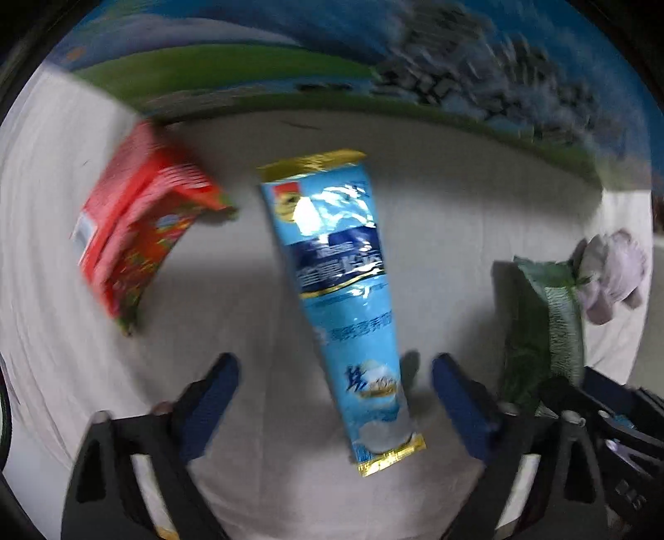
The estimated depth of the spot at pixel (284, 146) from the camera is 15 cm.
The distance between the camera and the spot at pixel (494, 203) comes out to 16 cm.
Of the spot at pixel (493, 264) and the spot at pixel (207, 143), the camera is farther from the spot at pixel (493, 264).
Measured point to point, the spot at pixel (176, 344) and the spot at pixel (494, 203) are 27 cm apart.
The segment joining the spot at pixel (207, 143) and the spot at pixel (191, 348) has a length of 15 cm.
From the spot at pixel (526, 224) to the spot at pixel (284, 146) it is 20 cm.
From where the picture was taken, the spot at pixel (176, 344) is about 16 cm away.
